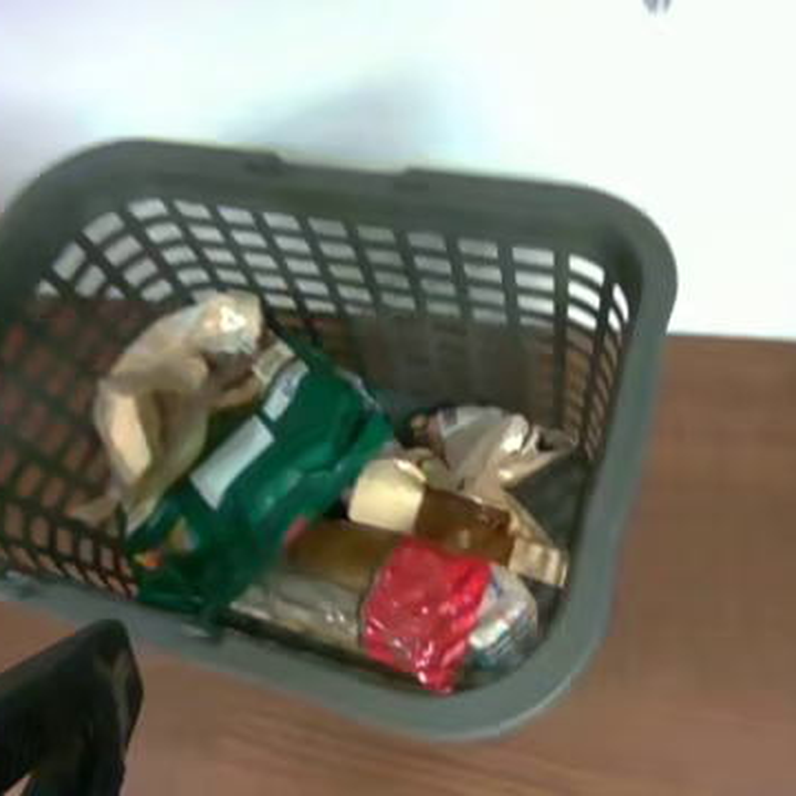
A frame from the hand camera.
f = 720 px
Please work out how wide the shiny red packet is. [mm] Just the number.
72
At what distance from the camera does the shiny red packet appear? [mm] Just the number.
474
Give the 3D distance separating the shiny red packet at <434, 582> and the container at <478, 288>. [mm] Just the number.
201
